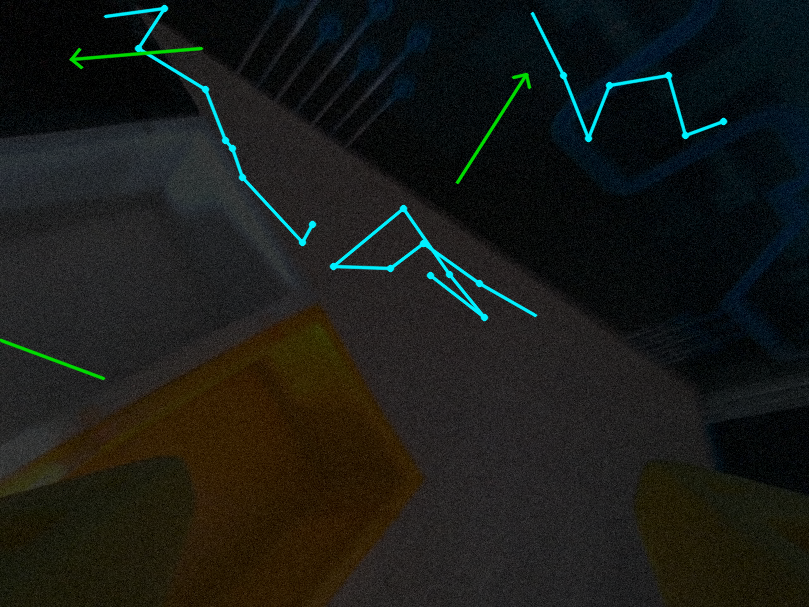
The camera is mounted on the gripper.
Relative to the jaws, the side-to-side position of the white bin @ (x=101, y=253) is 18.2cm to the left.
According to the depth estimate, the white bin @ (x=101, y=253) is 28.5cm from the camera.
